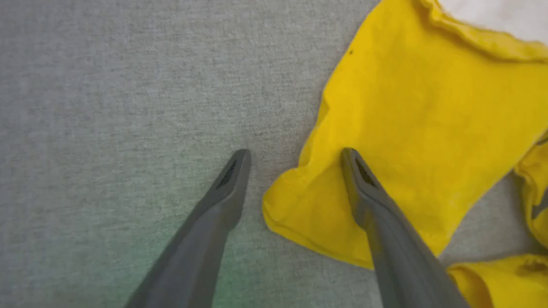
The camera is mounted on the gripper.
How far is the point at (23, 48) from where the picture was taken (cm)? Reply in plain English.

From the viewpoint of this photo, the point at (23, 48) is 10.0 cm away.

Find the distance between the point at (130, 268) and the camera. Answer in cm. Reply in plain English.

The point at (130, 268) appears at a camera distance of 9.2 cm.

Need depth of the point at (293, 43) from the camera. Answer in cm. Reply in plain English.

The distance from the camera to the point at (293, 43) is 10.5 cm.

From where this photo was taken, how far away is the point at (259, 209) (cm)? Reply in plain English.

Looking through the camera, the point at (259, 209) is about 9.7 cm away.

